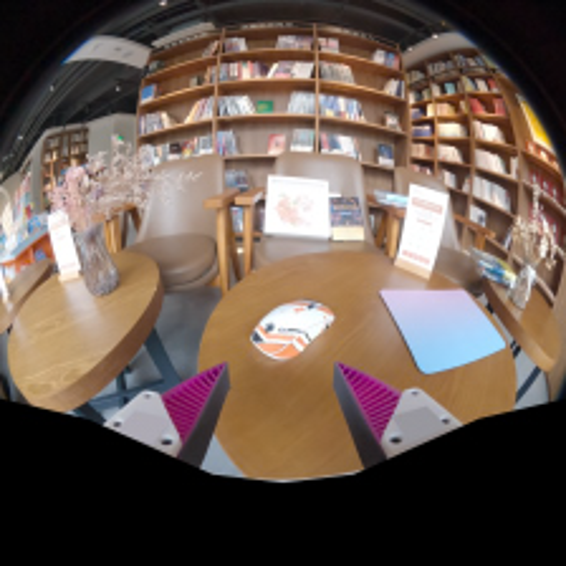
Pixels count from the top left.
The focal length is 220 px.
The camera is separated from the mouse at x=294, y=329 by 27 cm.
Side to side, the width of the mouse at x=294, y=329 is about 6 cm.
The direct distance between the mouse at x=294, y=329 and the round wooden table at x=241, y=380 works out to 9 cm.
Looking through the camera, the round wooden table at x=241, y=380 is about 24 cm away.
